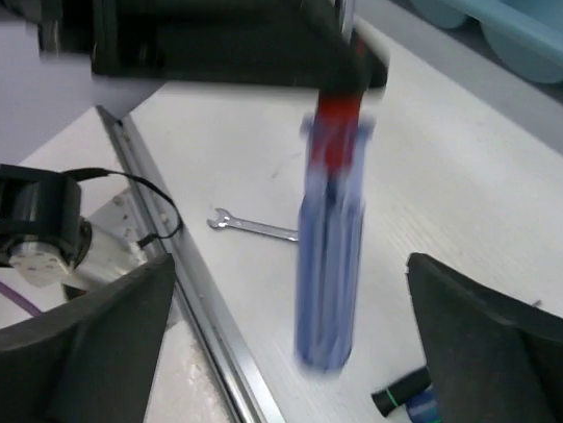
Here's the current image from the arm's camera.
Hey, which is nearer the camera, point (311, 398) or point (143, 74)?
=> point (143, 74)
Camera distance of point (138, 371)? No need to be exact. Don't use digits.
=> one hundred seventeen millimetres
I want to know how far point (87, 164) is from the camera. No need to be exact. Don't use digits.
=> five hundred seventy-six millimetres
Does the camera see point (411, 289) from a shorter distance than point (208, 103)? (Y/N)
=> Y
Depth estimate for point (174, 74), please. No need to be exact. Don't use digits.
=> one hundred thirty-four millimetres
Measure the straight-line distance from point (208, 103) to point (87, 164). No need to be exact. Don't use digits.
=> one hundred ninety-three millimetres
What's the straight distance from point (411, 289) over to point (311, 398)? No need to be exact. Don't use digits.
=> two hundred thirty-three millimetres
